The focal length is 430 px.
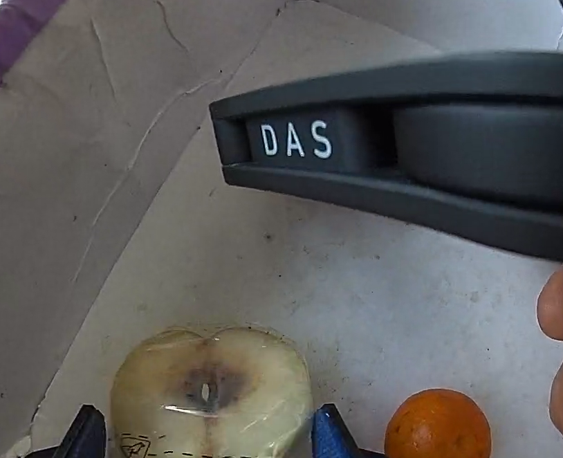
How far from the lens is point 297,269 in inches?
6.76

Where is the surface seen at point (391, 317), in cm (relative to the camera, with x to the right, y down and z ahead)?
(4.6, 3.4, 16.7)

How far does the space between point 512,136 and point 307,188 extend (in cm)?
3.7

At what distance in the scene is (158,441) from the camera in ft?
0.334

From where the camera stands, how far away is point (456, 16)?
20.5 centimetres

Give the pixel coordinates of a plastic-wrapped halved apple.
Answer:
[211, 407]

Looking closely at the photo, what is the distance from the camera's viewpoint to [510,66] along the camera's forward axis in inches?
1.39

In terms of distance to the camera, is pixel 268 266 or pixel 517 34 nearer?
pixel 268 266

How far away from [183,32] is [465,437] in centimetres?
17.4

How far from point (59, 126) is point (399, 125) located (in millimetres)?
94

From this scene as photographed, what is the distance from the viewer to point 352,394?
15.5 centimetres

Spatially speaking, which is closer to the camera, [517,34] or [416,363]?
[416,363]

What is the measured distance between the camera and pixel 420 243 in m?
0.180

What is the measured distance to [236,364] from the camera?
0.117 metres

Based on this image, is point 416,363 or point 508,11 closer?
point 416,363

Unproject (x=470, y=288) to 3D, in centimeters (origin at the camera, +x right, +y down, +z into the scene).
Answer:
(8.4, 2.3, 17.4)

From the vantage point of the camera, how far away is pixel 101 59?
0.110m

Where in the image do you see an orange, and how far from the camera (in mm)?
[437, 443], 121 mm

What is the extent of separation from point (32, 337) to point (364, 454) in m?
0.113
